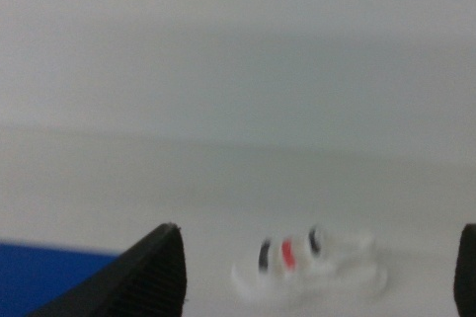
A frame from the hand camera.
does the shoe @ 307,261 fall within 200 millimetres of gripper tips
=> No
